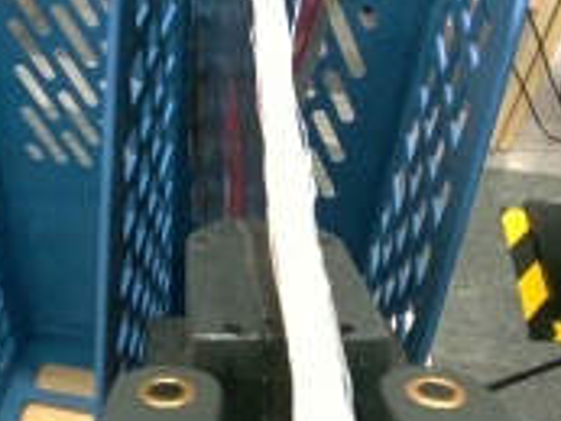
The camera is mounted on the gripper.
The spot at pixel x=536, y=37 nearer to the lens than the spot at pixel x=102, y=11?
no
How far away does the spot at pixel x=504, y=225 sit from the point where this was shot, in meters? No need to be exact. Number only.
1.4
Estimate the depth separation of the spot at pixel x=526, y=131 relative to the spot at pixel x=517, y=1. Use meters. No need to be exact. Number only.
1.5
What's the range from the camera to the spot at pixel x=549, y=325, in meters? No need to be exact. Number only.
1.2
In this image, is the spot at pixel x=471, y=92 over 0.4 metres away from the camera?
no
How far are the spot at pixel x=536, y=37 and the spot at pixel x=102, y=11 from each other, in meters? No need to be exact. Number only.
1.3
